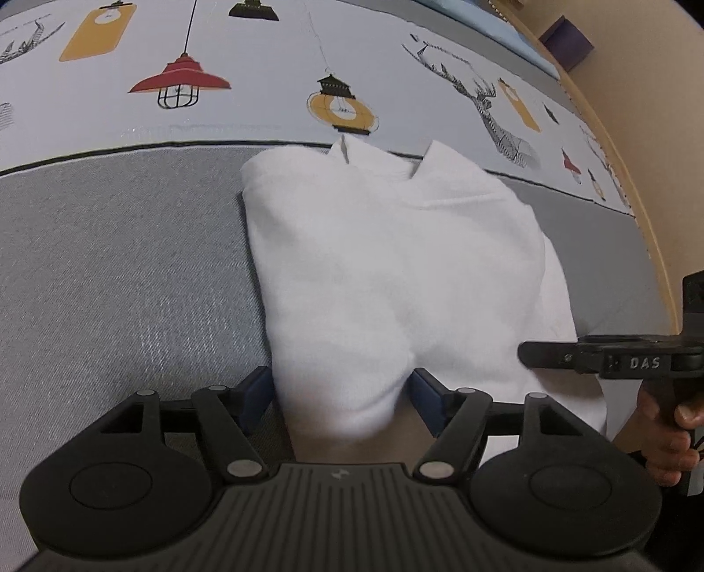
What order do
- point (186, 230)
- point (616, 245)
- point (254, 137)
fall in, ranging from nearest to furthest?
1. point (186, 230)
2. point (254, 137)
3. point (616, 245)

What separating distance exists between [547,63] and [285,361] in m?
1.187

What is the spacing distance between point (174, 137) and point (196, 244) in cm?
8.3

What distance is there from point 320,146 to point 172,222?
120mm

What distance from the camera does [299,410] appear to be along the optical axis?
0.136 meters

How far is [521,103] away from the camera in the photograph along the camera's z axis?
45.2 centimetres

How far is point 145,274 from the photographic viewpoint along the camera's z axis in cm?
14.9

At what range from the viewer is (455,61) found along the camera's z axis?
0.391 meters

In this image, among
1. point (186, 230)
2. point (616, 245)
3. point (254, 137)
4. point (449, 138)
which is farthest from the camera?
point (616, 245)

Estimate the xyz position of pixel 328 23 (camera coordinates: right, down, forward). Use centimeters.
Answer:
(-1.9, -32.4, 29.3)

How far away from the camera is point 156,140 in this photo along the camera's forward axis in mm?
171

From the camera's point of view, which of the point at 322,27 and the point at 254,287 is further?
the point at 322,27

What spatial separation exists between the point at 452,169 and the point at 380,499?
206 millimetres

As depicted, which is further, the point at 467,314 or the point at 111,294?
the point at 467,314

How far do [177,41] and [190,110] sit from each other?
10.7 centimetres

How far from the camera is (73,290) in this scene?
0.128m

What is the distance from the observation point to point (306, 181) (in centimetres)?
15.2

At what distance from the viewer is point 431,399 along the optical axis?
4.56 inches

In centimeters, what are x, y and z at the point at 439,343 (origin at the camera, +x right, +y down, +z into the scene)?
(4.9, 2.5, 16.2)

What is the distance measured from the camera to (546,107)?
53.3cm

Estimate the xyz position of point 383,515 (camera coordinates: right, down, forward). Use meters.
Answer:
(0.007, 0.039, 0.048)

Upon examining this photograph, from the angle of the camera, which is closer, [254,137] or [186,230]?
[186,230]

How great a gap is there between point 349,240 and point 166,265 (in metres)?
0.097
